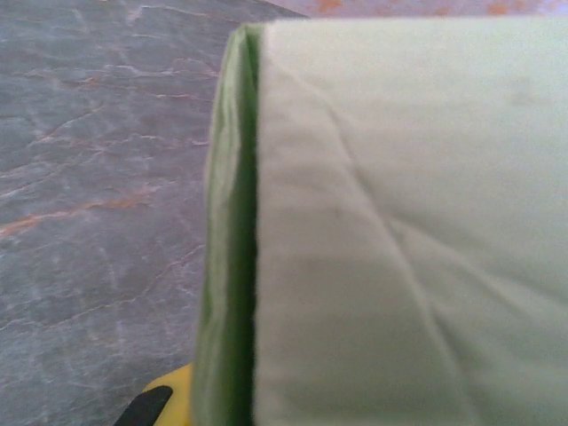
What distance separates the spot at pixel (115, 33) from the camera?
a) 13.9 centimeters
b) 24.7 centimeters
b
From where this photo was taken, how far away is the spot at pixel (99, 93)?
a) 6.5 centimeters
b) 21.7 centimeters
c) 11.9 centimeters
b
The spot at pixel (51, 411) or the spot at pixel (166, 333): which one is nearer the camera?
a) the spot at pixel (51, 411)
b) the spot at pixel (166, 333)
a
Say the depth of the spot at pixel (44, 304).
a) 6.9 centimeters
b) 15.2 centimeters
b
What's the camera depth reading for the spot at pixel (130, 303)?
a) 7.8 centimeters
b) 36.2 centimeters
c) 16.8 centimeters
c
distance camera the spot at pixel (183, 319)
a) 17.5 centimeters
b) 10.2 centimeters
a
